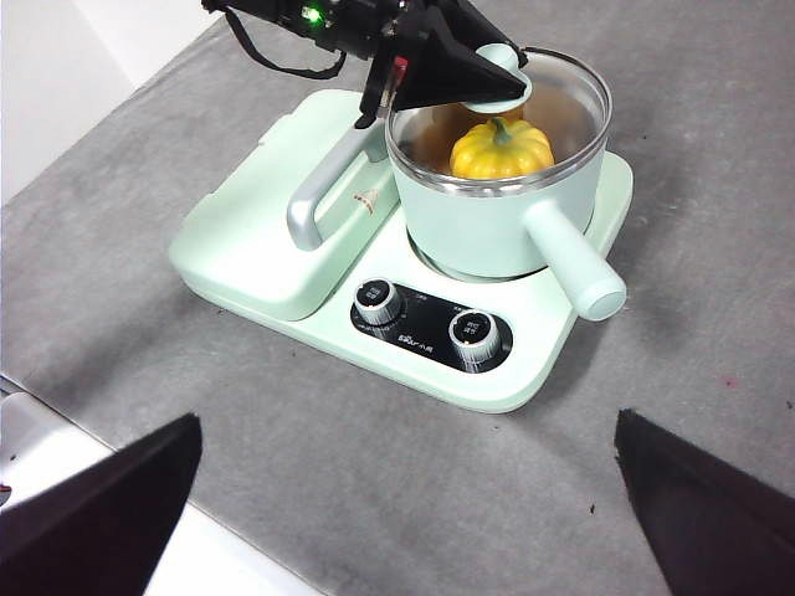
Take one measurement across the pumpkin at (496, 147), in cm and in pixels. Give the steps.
Actual size ≈ 7.5 cm
Opposite edges: (454, 147), (550, 147)
Apparent size = 550 − 454 = 96 px
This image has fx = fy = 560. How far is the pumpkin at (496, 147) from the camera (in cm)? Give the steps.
Depth = focal length × actual size ÷ apparent size = 560 × 7.5 ÷ 96 = 43.8 cm
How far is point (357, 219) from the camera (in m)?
0.469
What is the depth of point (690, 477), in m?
0.093
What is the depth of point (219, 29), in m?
0.987
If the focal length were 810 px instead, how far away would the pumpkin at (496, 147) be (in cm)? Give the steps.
Depth = focal length × actual size ÷ apparent size = 810 × 7.5 ÷ 96 = 63.3 cm
